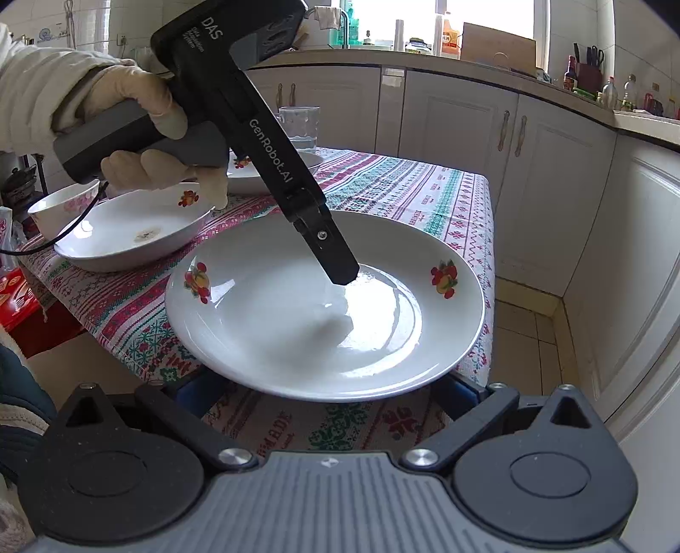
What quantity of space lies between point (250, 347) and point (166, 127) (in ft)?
0.43

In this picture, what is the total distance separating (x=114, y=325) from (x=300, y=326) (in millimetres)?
132

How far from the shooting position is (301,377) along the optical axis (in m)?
0.14

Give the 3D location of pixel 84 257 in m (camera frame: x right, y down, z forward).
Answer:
(-0.187, -0.026, 0.189)

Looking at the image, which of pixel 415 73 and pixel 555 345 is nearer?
pixel 415 73

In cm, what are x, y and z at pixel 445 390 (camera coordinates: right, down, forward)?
(4.5, 3.8, 11.3)

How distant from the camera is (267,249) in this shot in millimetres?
211

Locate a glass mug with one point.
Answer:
[299,125]

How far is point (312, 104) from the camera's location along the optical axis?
1.05m

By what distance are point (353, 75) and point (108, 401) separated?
117.1 cm

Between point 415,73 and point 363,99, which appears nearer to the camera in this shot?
point 415,73

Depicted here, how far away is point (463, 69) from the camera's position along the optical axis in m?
0.73

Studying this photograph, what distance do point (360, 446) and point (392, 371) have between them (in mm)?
37

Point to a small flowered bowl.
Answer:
(59,208)

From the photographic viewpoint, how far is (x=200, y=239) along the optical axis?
0.922ft

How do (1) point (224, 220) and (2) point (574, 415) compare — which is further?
(1) point (224, 220)

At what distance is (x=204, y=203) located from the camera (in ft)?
1.02

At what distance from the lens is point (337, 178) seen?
0.45 meters

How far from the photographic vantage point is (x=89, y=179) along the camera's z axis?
0.16 m
